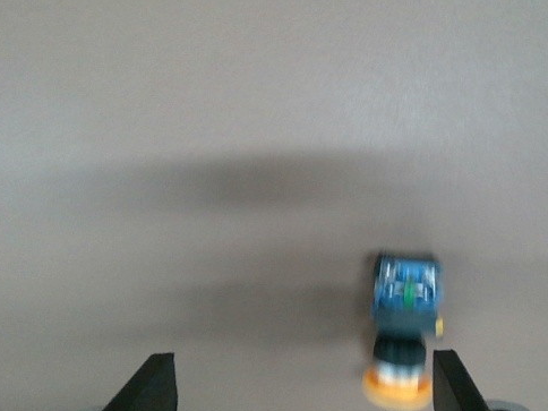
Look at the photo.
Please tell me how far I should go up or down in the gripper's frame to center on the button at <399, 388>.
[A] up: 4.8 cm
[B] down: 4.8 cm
B
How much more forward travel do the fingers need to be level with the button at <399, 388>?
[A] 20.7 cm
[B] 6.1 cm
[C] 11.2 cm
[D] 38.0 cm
B
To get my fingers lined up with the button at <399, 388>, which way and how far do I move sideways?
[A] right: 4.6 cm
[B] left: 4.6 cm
A
